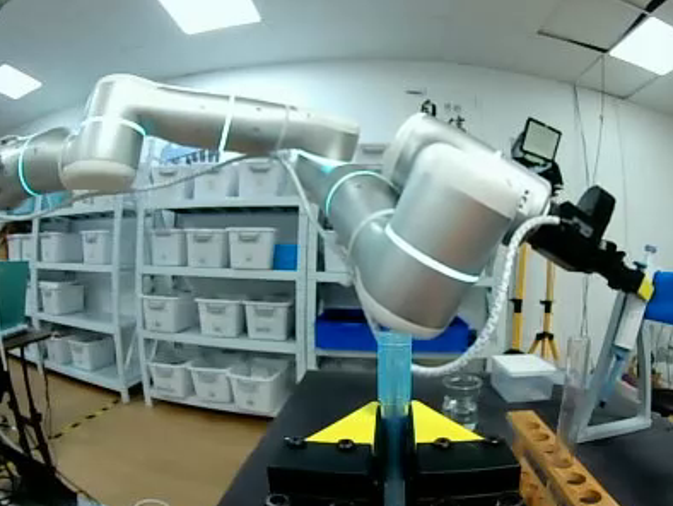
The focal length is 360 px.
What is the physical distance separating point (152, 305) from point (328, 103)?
1896 millimetres

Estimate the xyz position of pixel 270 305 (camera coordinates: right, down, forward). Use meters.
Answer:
(-0.394, 0.301, 2.105)

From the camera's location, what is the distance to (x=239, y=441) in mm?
1807

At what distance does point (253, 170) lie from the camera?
84.72 inches

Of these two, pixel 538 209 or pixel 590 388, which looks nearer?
pixel 538 209

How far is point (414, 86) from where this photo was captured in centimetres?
251.6

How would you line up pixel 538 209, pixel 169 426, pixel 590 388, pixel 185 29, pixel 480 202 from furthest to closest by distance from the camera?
pixel 185 29 > pixel 169 426 > pixel 590 388 > pixel 538 209 > pixel 480 202

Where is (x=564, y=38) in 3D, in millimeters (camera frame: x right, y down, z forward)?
(1492, -1551, 1813)

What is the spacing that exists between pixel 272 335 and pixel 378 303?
1897mm

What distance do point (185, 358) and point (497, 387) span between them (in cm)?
230.1

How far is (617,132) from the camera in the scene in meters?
2.29

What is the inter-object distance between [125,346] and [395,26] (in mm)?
3043

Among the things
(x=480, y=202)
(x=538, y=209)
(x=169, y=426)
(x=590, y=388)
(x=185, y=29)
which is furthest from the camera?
(x=185, y=29)

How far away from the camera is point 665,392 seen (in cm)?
121.1

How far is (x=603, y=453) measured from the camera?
34.4cm

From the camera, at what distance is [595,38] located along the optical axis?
5.519 feet

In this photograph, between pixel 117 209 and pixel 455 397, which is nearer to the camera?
pixel 455 397

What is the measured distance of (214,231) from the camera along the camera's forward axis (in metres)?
2.12

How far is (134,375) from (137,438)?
0.75m

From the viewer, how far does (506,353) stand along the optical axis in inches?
68.94

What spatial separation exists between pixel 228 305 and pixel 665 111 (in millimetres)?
4133

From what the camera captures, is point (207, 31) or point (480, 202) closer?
point (480, 202)

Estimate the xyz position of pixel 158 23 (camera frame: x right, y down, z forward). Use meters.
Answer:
(-1.370, -1.654, 1.994)
